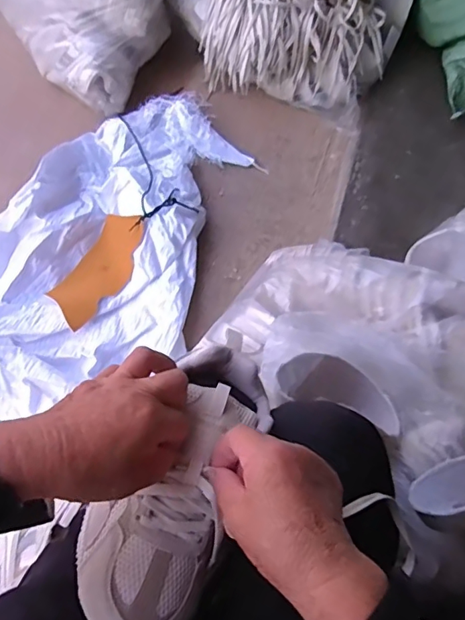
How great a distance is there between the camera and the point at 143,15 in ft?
3.399

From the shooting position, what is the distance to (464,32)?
106.2 cm

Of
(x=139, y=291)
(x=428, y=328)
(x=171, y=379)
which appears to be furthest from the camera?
(x=139, y=291)

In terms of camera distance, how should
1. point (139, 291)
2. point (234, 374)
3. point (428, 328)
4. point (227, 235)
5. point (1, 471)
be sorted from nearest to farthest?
point (1, 471) < point (234, 374) < point (428, 328) < point (139, 291) < point (227, 235)

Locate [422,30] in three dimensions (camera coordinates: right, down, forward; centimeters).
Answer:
(41.5, -61.1, 115.1)

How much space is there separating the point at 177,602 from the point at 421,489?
320 millimetres

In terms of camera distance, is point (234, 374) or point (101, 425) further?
point (234, 374)

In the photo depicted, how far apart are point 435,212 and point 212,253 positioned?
443 mm

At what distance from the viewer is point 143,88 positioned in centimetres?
118.8

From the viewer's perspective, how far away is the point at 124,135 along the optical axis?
105.7 centimetres

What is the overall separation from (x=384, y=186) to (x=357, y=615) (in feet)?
2.992

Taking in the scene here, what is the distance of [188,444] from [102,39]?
38.20 inches

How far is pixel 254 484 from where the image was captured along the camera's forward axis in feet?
1.011

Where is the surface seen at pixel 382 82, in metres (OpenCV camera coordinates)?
(0.343, -0.518, 1.193)

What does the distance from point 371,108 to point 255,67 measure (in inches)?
11.39

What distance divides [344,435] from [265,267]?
45.1 centimetres

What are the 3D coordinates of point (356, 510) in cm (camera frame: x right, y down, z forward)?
(9.0, 14.8, 36.5)

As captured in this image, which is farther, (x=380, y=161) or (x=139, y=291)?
(x=380, y=161)

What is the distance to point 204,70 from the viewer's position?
3.705 ft

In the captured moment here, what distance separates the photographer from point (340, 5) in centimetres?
105.3

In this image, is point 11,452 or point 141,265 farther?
point 141,265

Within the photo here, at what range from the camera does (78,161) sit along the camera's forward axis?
3.325ft

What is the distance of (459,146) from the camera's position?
3.638 feet
